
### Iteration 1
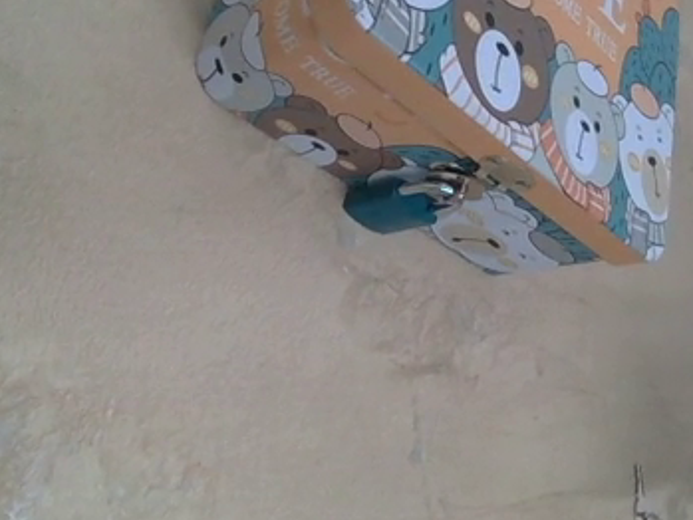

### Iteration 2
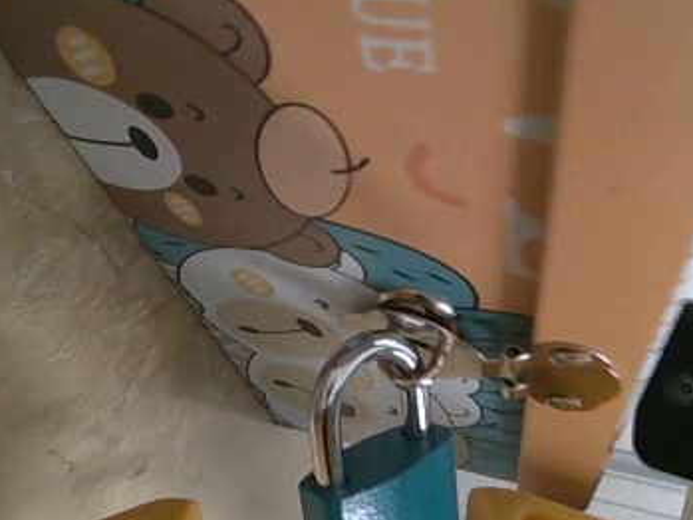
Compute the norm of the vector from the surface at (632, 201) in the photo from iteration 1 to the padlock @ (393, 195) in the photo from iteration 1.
About 8.8 cm

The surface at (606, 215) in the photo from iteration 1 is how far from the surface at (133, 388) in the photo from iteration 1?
About 16.5 cm

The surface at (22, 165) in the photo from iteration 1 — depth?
About 20.6 cm

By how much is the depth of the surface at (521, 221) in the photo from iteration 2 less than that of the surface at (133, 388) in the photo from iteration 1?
14.6 cm

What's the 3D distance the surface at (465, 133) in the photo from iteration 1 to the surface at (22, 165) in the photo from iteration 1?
About 12.6 cm

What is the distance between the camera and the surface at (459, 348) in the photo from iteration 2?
About 10.5 cm

